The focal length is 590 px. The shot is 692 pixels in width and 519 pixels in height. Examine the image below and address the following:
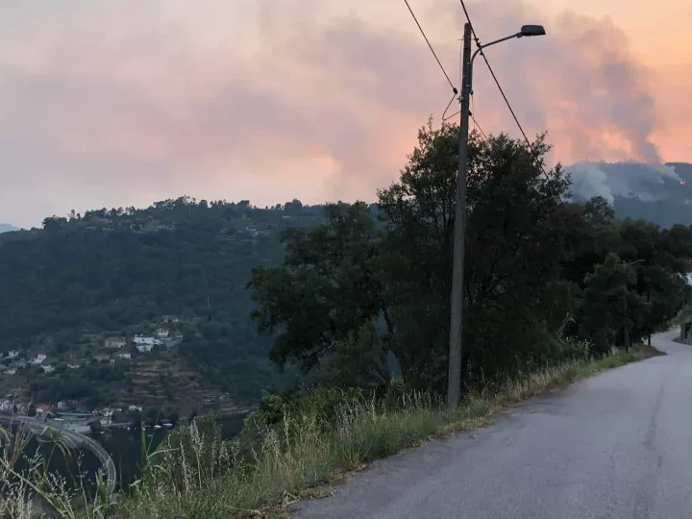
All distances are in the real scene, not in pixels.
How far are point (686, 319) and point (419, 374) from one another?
235 ft

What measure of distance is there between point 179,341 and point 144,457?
6041 centimetres

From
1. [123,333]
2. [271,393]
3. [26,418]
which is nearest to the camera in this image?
[26,418]

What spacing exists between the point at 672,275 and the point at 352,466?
46.5m

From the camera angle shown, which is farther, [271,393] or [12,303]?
[12,303]

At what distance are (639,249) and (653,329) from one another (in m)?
16.1

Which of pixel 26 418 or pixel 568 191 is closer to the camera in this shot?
pixel 26 418

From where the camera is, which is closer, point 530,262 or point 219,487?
point 219,487

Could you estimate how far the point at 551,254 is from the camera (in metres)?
14.6

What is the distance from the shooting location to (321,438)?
7.85 metres

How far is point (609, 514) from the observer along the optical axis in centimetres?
488

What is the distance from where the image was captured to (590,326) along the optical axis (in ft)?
127

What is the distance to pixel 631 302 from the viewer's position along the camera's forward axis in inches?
1480

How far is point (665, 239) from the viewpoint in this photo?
147 ft

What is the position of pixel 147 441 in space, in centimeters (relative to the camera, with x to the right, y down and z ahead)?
(-158, 146, 482)

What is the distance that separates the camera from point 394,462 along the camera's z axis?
257 inches

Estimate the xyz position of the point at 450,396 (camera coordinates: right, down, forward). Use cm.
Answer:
(189, 248, 1063)

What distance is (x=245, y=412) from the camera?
3772 cm

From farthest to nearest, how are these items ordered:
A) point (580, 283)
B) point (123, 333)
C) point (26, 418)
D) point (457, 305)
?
point (123, 333) → point (580, 283) → point (457, 305) → point (26, 418)

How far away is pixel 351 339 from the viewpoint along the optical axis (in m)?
21.2

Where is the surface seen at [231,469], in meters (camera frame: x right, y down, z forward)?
(-1.39, 2.54, 7.25)

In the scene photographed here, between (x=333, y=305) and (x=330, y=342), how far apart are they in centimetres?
198

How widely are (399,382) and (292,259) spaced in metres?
11.2
